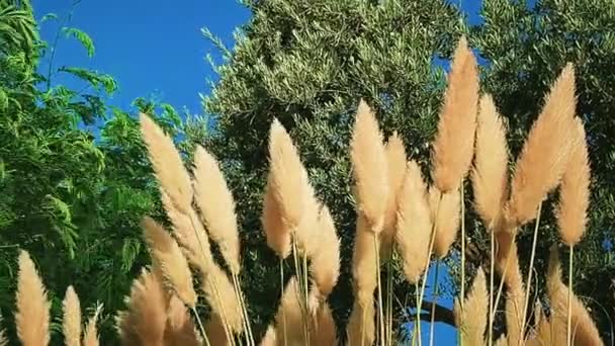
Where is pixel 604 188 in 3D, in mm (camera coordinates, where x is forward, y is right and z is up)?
(6848, 2178, -115)

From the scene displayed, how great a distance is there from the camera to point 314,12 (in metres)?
8.23

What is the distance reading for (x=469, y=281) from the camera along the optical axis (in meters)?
6.96

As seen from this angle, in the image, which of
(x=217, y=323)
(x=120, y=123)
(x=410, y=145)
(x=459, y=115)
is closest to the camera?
(x=459, y=115)

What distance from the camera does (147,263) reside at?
27.5 ft

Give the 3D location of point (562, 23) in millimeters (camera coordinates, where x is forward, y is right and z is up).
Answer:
(7309, 2000, 1168)

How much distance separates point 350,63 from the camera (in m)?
7.84

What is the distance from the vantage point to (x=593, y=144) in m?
7.26

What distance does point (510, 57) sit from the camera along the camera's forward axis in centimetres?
748

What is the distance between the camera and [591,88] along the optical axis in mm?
7078

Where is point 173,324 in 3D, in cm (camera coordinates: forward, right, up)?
(223, -32, -36)

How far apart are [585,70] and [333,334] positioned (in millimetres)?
5411

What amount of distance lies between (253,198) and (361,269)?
5793mm

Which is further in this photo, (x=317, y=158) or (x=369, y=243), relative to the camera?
(x=317, y=158)

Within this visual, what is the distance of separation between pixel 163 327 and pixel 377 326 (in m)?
0.55

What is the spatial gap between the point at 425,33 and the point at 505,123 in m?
1.12

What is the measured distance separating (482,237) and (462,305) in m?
4.95

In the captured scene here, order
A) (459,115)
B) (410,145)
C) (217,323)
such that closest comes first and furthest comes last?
(459,115) → (217,323) → (410,145)

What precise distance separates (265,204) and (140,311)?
1.22 ft

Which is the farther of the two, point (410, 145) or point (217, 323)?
point (410, 145)

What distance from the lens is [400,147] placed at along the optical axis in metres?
2.23

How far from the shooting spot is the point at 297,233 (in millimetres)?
2074
